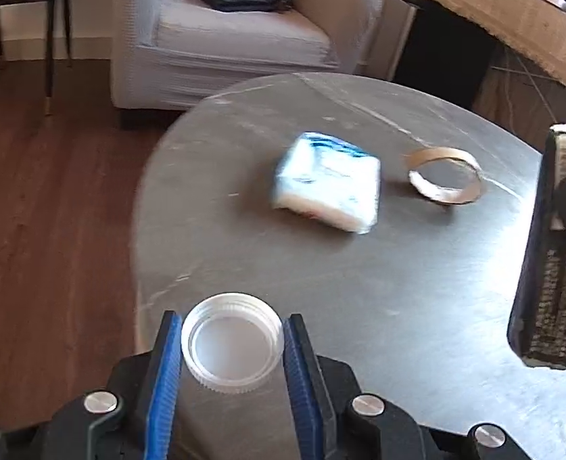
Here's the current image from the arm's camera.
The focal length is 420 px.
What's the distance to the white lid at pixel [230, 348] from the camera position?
In camera coordinates, the white lid at pixel [230, 348] has a depth of 4.6 inches.
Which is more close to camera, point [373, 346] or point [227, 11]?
Between point [373, 346] and point [227, 11], the one closer to the camera is point [373, 346].
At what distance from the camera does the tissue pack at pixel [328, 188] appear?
The estimated depth of the tissue pack at pixel [328, 188] from the camera is 9.2 inches.
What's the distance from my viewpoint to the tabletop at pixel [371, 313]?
The range from the camera to the tabletop at pixel [371, 313] is 8.0 inches.
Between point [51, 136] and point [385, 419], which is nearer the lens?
Of point [385, 419] and point [51, 136], the shallower in depth is point [385, 419].
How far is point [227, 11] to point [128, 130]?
From point [227, 11] to point [128, 130] it is 18.0 inches.
